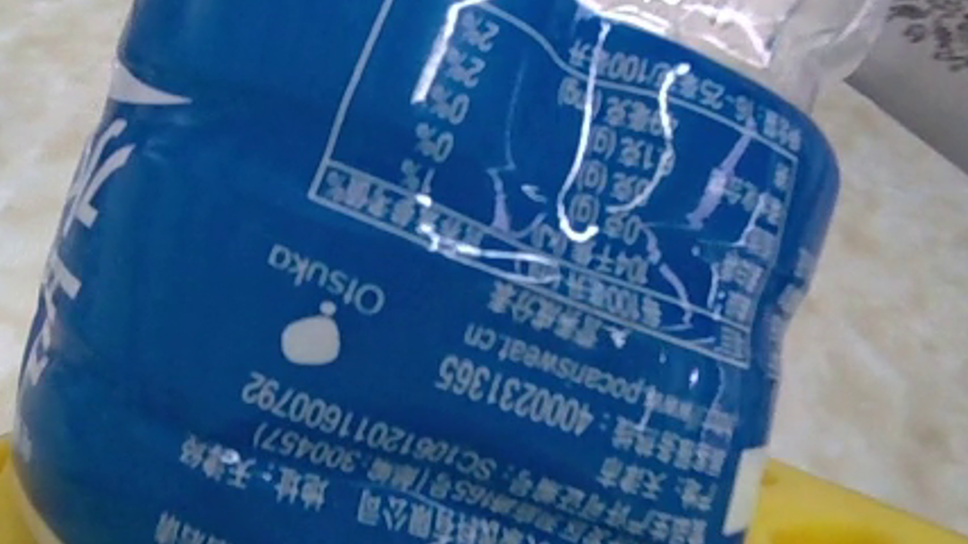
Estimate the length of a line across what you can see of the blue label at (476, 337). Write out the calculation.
Real size ≈ 5.1 cm
Opposite edges: (67, 208), (768, 429)
Size in pixels = √((768 - 67)² + (429 - 208)²) = 735 px
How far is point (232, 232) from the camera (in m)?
0.055
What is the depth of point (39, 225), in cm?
36.4
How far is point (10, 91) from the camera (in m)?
0.403
